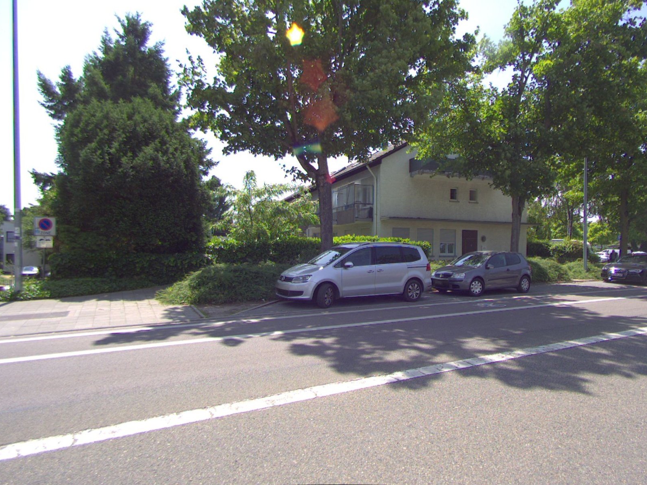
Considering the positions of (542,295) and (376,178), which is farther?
(376,178)

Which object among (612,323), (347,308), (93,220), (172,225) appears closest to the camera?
(612,323)

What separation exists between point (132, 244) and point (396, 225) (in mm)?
15746

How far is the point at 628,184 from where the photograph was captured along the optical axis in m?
21.0

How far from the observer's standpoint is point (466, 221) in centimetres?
2694

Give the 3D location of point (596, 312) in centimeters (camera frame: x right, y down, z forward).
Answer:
(622, 152, 877)

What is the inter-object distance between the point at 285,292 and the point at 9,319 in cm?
582

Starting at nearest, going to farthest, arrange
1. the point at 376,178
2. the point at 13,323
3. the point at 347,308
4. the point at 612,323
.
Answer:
the point at 612,323
the point at 13,323
the point at 347,308
the point at 376,178

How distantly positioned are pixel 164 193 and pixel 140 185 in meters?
0.81

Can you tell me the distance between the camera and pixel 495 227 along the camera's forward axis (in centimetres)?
2780

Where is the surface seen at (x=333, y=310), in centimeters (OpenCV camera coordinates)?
(24, 158, 955)

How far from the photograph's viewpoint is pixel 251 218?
726 inches

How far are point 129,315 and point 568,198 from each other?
2816 centimetres

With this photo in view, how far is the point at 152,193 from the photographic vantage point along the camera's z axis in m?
14.0

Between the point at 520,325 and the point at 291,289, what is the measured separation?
549 cm

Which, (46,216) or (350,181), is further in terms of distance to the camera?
(350,181)

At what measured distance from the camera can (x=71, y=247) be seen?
43.9 feet

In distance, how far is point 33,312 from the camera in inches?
360

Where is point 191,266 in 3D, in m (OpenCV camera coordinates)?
(-4.94, 0.86, 15.15)

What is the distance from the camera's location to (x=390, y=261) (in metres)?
11.5

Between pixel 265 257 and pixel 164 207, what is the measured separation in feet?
14.1

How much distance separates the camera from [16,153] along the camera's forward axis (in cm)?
1118
